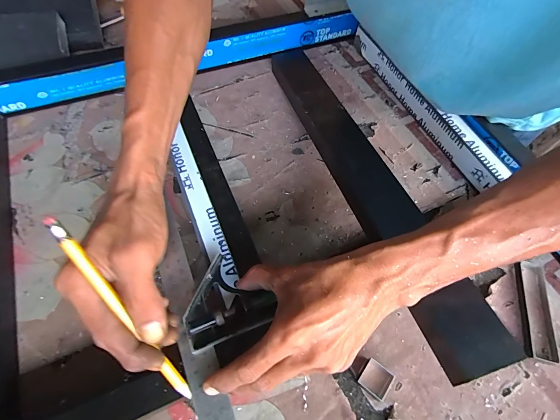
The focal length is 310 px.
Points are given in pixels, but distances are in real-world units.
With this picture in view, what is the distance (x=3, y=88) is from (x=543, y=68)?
53.7cm

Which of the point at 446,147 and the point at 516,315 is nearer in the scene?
the point at 516,315

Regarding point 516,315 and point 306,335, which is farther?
point 516,315

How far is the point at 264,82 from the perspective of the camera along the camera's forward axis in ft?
1.560

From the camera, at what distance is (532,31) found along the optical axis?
192 mm

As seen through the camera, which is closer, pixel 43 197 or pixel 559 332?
pixel 559 332

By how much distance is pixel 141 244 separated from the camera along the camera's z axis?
196 mm

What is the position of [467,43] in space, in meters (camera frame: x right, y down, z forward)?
(0.135, -0.120, 0.225)

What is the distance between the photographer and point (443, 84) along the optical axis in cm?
28.3

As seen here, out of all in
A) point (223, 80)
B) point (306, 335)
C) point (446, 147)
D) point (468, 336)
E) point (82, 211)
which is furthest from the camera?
point (223, 80)

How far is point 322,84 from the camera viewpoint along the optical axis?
1.389ft

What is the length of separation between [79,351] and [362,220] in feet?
0.971

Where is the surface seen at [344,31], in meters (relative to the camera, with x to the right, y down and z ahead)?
(0.107, -0.295, 0.517)

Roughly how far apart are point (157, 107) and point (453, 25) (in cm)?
22.5

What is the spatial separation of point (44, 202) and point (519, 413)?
52.9 cm

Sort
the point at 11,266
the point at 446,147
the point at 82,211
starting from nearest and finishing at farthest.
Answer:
1. the point at 11,266
2. the point at 82,211
3. the point at 446,147

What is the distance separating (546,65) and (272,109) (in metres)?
0.315

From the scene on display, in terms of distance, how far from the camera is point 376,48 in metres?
0.476

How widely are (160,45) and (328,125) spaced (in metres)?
0.197

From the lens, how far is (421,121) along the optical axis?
0.442 metres

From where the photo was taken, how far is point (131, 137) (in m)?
0.234

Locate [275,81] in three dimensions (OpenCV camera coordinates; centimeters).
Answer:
(-0.7, -19.6, 47.7)

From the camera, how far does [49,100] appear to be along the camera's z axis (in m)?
0.415
